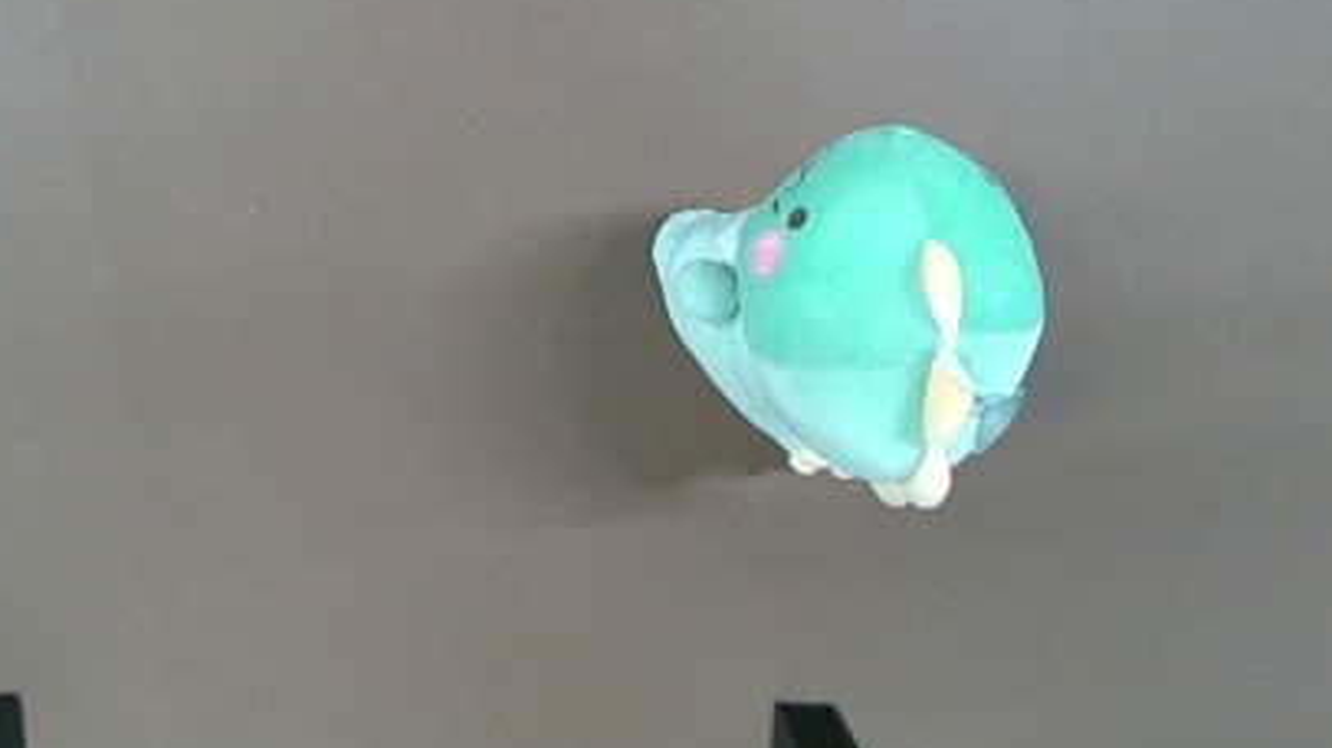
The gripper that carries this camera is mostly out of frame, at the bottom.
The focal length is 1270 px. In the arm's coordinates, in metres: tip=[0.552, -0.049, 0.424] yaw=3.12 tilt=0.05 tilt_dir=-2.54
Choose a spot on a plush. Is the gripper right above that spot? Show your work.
Plush: at (861, 313)
Spot straight below the gripper: (425, 319)
Offset right in the image ≈ 0.144 m
Offset up in the image ≈ 0.022 m
Image right, in the arm's axes = (cos(yaw), sin(yaw)) = (cos(3.12), sin(3.12)) = (-1.000, 0.022)
Image up, in the arm's axes = (-sin(yaw), cos(yaw)) = (-0.022, -1.000)
Move = offset right · image right + offset up · image up = 0.144 · (-1.000, 0.022) + 0.022 · (-0.022, -1.000) = (-0.144, -0.019) m
New position = tip + move = (0.552, -0.049) + (-0.144, -0.019) = (0.408, -0.068) m
Length of the move = √((-0.144)² + (-0.019)²) = 0.145 m
Lined up (within 0.02 m)? 0.145 ≥ 0.02, so no
